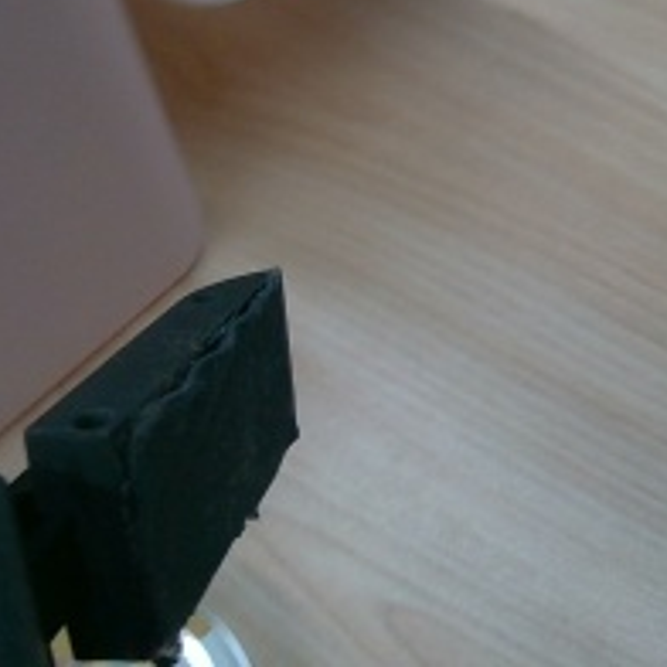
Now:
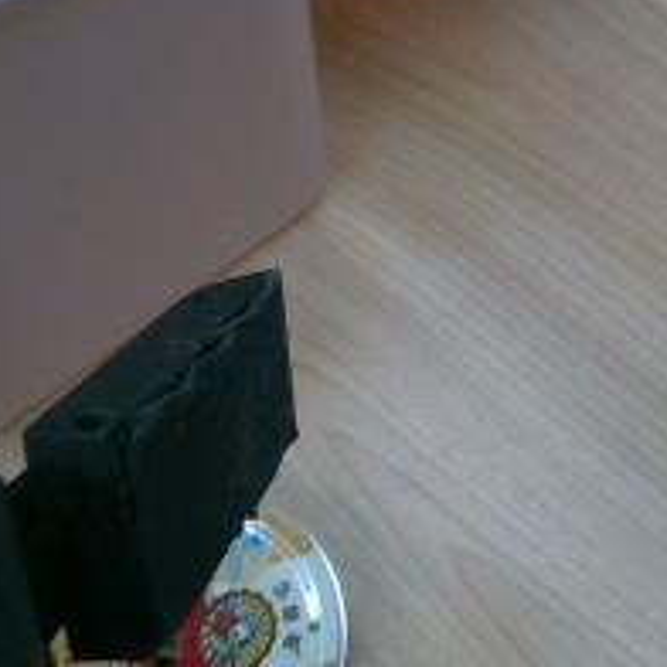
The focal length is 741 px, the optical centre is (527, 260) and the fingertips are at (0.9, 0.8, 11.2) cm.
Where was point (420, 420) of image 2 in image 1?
[331, 470]
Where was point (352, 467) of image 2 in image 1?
[262, 535]
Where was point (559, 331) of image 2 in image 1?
[471, 353]
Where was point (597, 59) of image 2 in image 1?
[478, 80]
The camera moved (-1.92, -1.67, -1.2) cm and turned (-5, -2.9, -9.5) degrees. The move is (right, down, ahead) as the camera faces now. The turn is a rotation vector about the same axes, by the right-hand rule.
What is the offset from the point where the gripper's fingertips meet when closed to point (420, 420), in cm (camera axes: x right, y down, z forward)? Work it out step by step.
Match in image 1: (331, 470)
Lens distortion: small
Corrected for the turn = (331, 470) rotated by (5, 2.9, 9.5) degrees = (348, 369)
Shift in x = 348 - 420 = -72 px
Pixels from centre = 348 - 527 = -179 px
Depth = (focal length · move right - pixels from centre · move ahead) / shift = (741 · (-1.92) - (-179) · (-1.2)) / (-72) = (-1422.72 - 214.8) / (-72) = -1637.52 / (-72) = 22.7 cm
Right of the camera = (x - centre x) · depth / focal length = (420 - 527) · 22.7 / 741 = -3.3 cm
Down from the camera = (y - centre y) · depth / focal length = (420 - 260) · 22.7 / 741 = 4.9 cm
Offset = (right, down, depth) - fingertips = (-3.3, 4.9, 22.7) - (0.9, 0.8, 11.2) = (-4.2, 4.1, 11.5) cm
Is that point where the fingertips would close? no
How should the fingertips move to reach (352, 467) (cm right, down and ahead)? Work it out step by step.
Match in image 1: (262, 535)
Lens distortion: small
Corrected for the turn = (262, 535) rotated by (5, 2.9, 9.5) degrees = (275, 418)
Shift in x = 275 - 352 = -77 px
Pixels from centre = 275 - 527 = -252 px
Depth = (focal length · move right - pixels from centre · move ahead) / shift = (741 · (-1.92) - (-252) · (-1.2)) / (-77) = (-1422.72 - 302.4) / (-77) = -1725.12 / (-77) = 22.4 cm
Right of the camera = (x - centre x) · depth / focal length = (352 - 527) · 22.4 / 741 = -5.3 cm
Down from the camera = (y - centre y) · depth / focal length = (467 - 260) · 22.4 / 741 = 6.3 cm
Offset = (right, down, depth) - fingertips = (-5.3, 6.3, 22.4) - (0.9, 0.8, 11.2) = (-6.2, 5.5, 11.2) cm
Is that point where the fingertips would close? no
